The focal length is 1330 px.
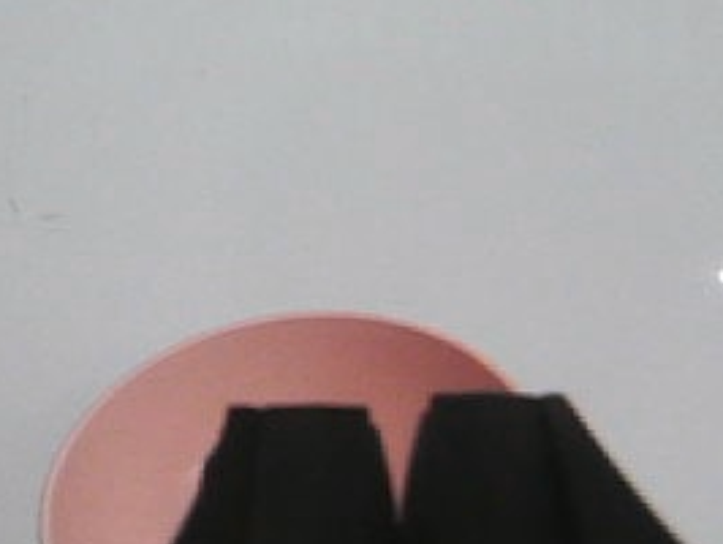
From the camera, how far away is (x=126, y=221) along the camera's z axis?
566 millimetres

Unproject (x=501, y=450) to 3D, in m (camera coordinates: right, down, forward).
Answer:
(0.011, 0.013, 0.103)

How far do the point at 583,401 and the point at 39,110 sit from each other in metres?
0.319

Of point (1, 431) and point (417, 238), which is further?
point (417, 238)

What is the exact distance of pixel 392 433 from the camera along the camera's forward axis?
408 millimetres

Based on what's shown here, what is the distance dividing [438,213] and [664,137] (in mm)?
117

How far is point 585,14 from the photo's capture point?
0.704m

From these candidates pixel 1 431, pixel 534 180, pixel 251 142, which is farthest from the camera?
pixel 251 142

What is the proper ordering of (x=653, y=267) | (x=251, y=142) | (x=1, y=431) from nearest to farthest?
(x=1, y=431), (x=653, y=267), (x=251, y=142)

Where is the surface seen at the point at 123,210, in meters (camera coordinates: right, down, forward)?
(-0.102, -0.026, 0.574)

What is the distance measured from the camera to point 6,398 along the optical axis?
482 millimetres

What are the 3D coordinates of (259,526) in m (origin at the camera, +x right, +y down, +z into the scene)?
(-0.007, 0.017, 0.094)

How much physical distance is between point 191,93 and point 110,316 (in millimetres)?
172

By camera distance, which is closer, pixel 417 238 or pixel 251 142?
pixel 417 238

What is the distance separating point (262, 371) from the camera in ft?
1.343

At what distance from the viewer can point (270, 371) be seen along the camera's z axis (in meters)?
0.409

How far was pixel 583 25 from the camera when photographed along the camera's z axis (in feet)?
2.271

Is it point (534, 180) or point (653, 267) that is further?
point (534, 180)

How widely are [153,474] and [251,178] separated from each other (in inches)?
8.82

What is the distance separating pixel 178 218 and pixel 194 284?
4.7 cm

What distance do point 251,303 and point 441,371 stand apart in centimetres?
13.4

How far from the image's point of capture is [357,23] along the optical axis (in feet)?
2.323

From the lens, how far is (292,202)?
1.876 ft
